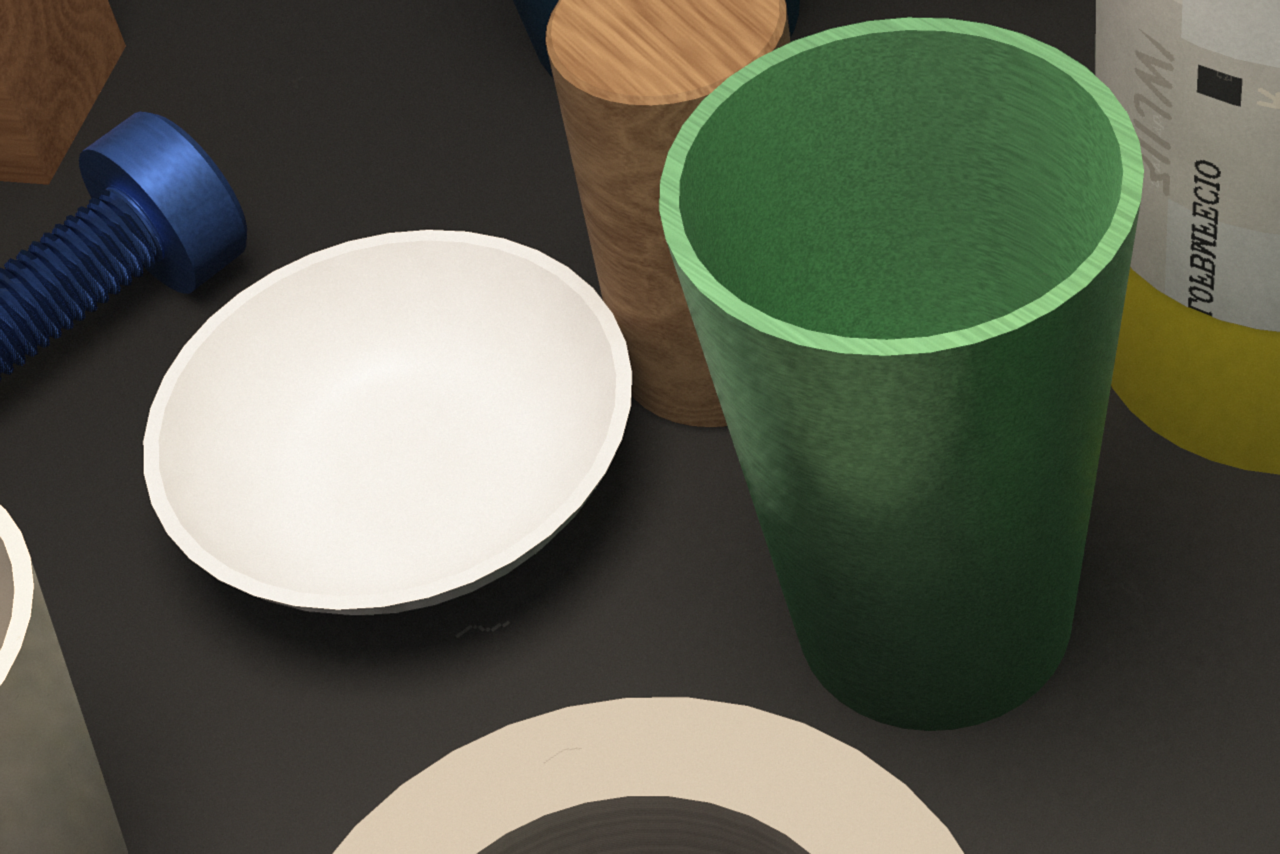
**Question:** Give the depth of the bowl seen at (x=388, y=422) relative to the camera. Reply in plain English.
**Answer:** Looks like 49.0 cm.

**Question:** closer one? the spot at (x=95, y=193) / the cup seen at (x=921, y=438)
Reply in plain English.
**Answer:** The cup seen at (x=921, y=438), by the look of it.

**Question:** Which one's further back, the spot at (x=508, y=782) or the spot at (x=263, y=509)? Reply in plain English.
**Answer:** That's the spot at (x=263, y=509).

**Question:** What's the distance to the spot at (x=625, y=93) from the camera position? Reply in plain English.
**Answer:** It's 41.7 cm away.

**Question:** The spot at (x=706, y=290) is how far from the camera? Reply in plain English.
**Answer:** The spot at (x=706, y=290) sits about 35.0 cm away.

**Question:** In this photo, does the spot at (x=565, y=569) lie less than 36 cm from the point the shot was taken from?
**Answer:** No

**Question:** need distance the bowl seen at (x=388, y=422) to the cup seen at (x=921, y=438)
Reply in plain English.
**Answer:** My estimate is 16.6 cm.

